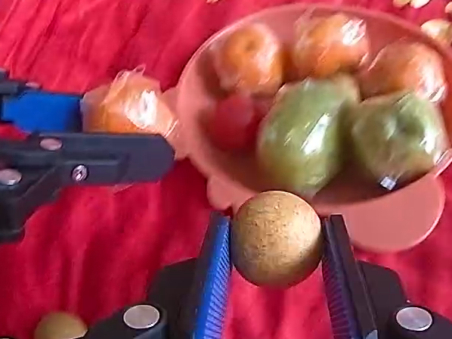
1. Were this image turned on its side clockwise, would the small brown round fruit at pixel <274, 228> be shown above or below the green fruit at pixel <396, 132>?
Above
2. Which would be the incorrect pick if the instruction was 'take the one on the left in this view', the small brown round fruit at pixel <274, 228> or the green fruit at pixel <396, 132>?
The green fruit
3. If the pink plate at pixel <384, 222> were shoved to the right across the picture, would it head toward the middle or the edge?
The edge
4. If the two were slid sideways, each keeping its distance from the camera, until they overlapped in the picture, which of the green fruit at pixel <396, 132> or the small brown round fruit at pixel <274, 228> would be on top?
The small brown round fruit
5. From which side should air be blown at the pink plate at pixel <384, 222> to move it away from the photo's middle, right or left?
Left
